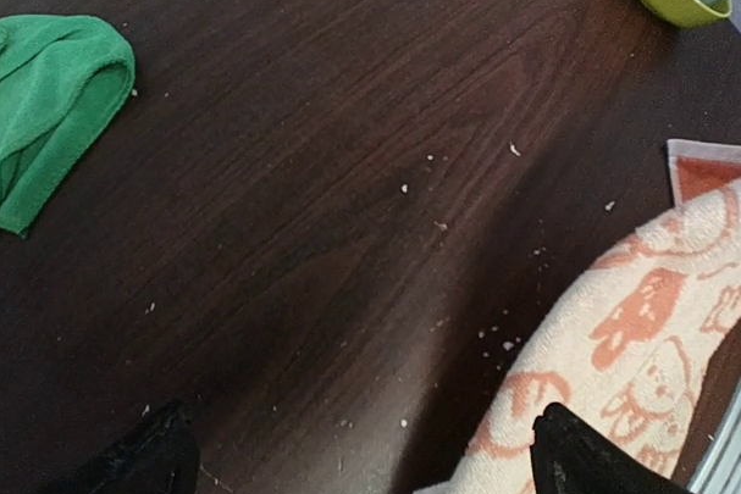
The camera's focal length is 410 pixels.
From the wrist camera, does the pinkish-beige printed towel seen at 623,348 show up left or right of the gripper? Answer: I'd say right.
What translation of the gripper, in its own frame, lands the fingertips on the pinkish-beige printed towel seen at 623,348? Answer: You'd move 12.0 cm to the right, 3.3 cm down and 5.7 cm forward.
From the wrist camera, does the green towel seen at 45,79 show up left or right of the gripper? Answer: I'd say left.
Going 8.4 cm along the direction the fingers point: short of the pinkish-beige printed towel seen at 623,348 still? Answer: No
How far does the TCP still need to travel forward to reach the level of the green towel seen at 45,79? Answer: 11.9 cm along the approach axis.
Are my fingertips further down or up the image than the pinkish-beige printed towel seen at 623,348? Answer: In the image, the fingertips appear further down.
